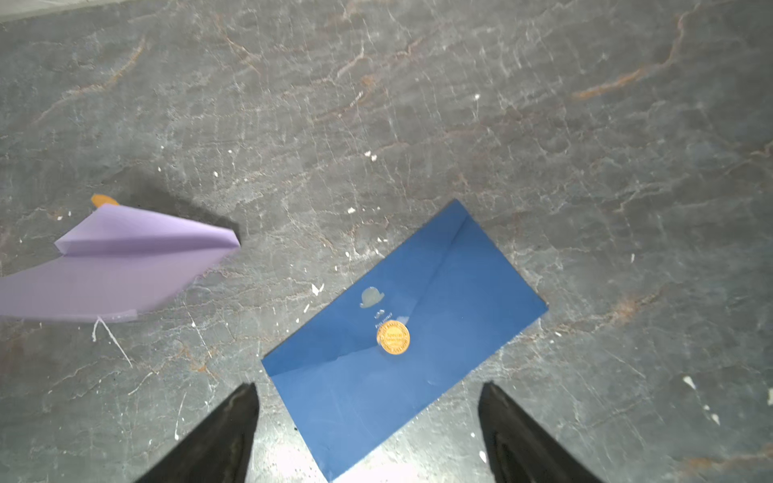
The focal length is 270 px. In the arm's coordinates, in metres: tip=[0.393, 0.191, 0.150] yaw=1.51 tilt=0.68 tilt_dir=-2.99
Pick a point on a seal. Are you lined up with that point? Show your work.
Seal: at (393, 337)
Going straight down, the gripper lands at: (401, 341)
Error right in the picture: about -0.006 m
Error up in the picture: about 0.003 m
Picture right, in the arm's axes = (cos(yaw), sin(yaw)) = (cos(1.51), sin(1.51)) = (0.061, 0.998)
Picture up, in the arm's axes = (-sin(yaw), cos(yaw)) = (-0.998, 0.061)
Move = error right * picture right + error up * picture up = -0.006 * (0.061, 0.998) + 0.003 * (-0.998, 0.061) = (-0.003, -0.006) m
New position = tip + move = (0.393, 0.191) + (-0.003, -0.006) = (0.390, 0.185) m
Length of the move = sqrt((-0.003)^2 + (-0.006)^2) = 0.007 m
Lined up (within 0.02 m)? 0.007 < 0.02, so yes
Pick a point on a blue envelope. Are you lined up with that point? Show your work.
Blue envelope: at (418, 313)
Going straight down, the gripper lands at: (401, 341)
Error right in the picture: about 0.014 m
Error up in the picture: about 0.022 m
Picture right, in the arm's axes = (cos(yaw), sin(yaw)) = (cos(1.51), sin(1.51)) = (0.061, 0.998)
Picture up, in the arm's axes = (-sin(yaw), cos(yaw)) = (-0.998, 0.061)
Move = error right * picture right + error up * picture up = 0.014 * (0.061, 0.998) + 0.022 * (-0.998, 0.061) = (-0.021, 0.015) m
New position = tip + move = (0.393, 0.191) + (-0.021, 0.015) = (0.372, 0.206) m
Length of the move = sqrt((-0.021)^2 + 0.015^2) = 0.026 m
Lined up (within 0.02 m)? 0.026 >= 0.02, so no
